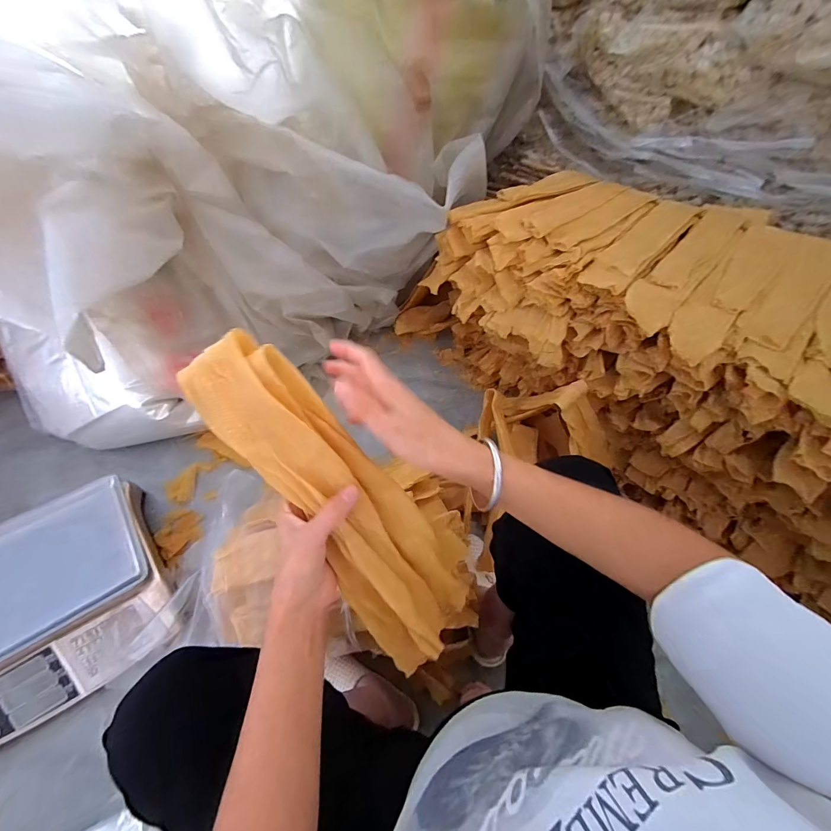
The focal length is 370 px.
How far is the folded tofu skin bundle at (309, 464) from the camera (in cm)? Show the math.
Edge pixels: (208, 346), (443, 647)
True span ≈ 35.7 cm
Span in pixels = √((443 − 208)² + (647 − 346)²) = 382 px
Distance from the camera = focal length × true span / span in pixels = 370 × 35.7 / 382 = 34.6 cm
